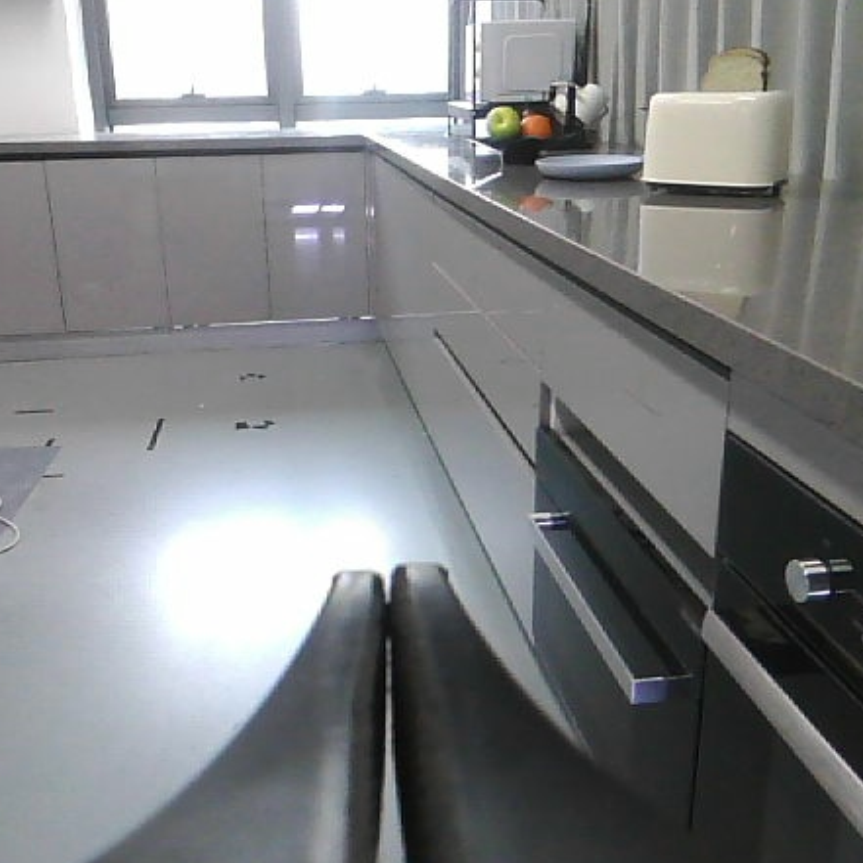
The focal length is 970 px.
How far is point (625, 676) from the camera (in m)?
1.079
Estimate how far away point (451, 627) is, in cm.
9.9
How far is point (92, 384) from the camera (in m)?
3.493
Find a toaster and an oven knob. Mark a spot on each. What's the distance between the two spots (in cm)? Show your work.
Toaster: at (709, 139), depth ≈ 156.4 cm
Oven knob: at (809, 578), depth ≈ 70.9 cm
Offset in the image plane ≈ 58.0 cm
Depth offset = 156.4 − 70.9 = 85.5 cm
Distance = √(offset in the image plane² + depth offset²) = √(58.0² + 85.5²) = 103.3 cm
